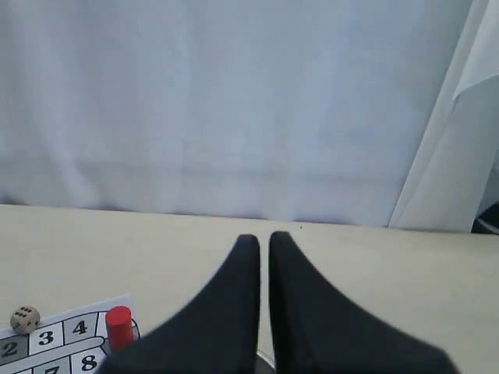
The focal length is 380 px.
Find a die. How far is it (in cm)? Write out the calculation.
Pixel: (25, 319)
Edges: (15, 310), (34, 329)
Apparent span = √((34 − 15)² + (329 − 310)²) = 27 px
True span ≈ 3.8 cm
Depth = focal length × true span / apparent span = 380 × 3.8 / 27 = 53.5 cm
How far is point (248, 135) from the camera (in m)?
0.765
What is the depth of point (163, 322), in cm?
59.8
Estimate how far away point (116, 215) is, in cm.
84.8
